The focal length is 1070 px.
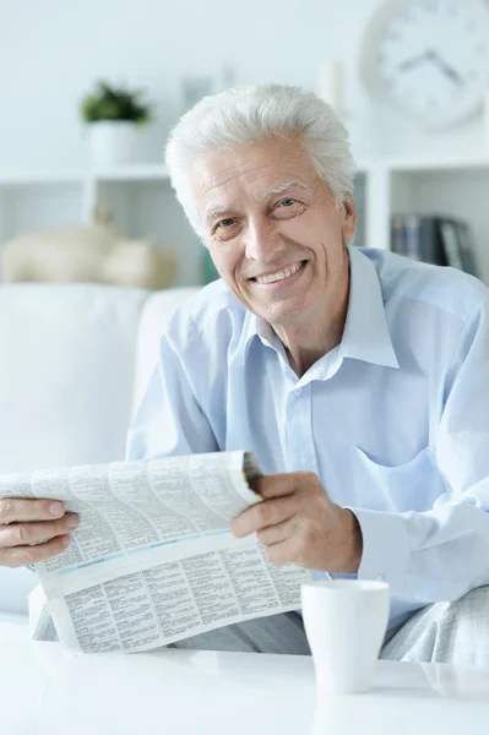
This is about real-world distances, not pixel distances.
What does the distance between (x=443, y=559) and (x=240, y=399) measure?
435mm

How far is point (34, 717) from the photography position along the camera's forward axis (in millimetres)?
955

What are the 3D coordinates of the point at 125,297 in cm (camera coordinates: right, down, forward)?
(-23, -14, 208)

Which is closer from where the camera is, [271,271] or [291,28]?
[271,271]

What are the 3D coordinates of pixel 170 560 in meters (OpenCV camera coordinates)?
(-0.08, 0.21, 1.18)

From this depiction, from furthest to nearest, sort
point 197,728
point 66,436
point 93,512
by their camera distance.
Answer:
point 66,436, point 93,512, point 197,728

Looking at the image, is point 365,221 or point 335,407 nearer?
point 335,407

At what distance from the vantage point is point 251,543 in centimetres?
116

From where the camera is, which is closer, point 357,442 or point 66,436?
point 357,442

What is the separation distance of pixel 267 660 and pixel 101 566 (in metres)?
0.21

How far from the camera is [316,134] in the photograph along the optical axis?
57.3 inches

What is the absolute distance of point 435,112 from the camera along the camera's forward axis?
9.87ft

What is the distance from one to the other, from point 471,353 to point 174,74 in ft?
7.22

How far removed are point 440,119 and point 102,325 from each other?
1402 millimetres

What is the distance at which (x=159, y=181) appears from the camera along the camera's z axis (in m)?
3.29

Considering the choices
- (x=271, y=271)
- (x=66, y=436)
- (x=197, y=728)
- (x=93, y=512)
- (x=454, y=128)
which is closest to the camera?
(x=197, y=728)

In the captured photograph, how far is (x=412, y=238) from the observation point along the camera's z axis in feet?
9.57

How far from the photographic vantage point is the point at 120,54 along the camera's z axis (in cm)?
335

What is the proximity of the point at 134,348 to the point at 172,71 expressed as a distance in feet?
5.11

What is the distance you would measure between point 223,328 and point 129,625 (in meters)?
0.56

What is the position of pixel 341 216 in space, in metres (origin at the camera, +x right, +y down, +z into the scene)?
(0.14, -0.22, 1.53)

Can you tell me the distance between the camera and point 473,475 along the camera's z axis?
132 centimetres

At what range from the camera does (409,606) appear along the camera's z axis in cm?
142
